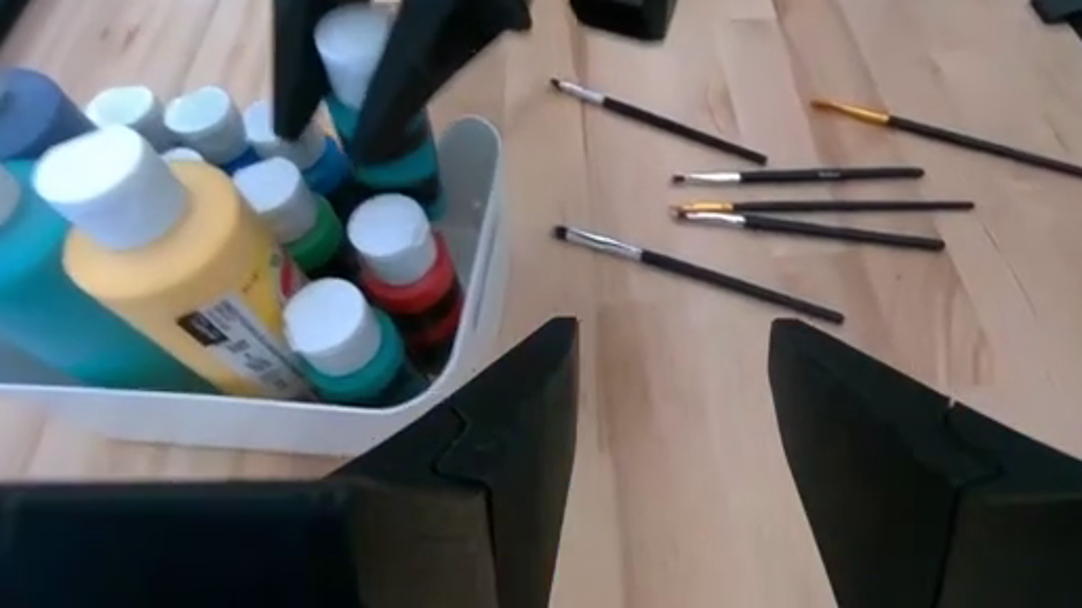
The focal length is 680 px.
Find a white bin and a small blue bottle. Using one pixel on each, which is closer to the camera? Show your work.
White bin: pixel (150, 417), depth ≈ 25.7 cm
Small blue bottle: pixel (342, 333), depth ≈ 22.0 cm
Depths: 22.0 < 25.7
Closer to the camera: small blue bottle
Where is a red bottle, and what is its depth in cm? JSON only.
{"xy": [407, 280], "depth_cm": 25.2}
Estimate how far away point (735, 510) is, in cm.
28.4
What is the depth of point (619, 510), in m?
0.285
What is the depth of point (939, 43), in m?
0.447
